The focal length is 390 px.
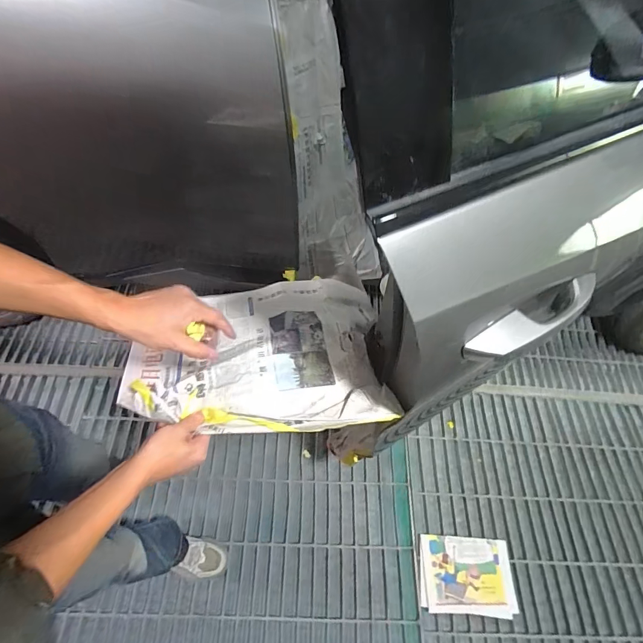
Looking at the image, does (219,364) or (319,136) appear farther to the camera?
(319,136)

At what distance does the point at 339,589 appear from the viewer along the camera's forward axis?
1.145 m

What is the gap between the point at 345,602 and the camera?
112.9 centimetres

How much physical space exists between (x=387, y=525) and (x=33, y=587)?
108.9 centimetres

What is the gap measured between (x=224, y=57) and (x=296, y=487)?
117.8 centimetres

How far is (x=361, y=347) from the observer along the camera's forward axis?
2.143 feet

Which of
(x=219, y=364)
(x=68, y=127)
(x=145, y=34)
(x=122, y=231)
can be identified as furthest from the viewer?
(x=122, y=231)

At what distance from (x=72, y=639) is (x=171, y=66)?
4.738 ft

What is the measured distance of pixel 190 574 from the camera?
44.02 inches

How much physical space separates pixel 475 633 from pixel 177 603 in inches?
33.80

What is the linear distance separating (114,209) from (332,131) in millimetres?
605

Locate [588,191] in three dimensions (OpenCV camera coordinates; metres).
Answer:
(0.571, -0.278, 0.831)

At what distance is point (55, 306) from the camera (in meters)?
0.421

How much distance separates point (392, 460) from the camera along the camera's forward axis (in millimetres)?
1326

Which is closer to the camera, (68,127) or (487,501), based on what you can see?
(68,127)

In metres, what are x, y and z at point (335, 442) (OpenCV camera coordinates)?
(0.038, 0.336, 1.079)

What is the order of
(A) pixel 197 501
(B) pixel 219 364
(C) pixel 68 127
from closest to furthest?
(B) pixel 219 364 < (C) pixel 68 127 < (A) pixel 197 501

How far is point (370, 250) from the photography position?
50.87 inches

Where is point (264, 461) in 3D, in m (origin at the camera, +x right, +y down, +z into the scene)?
(-0.192, 0.470, 1.308)

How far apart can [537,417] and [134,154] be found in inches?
61.59

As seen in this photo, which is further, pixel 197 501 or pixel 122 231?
pixel 197 501

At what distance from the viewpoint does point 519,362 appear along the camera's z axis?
1.574m

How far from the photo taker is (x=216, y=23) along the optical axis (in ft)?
2.240
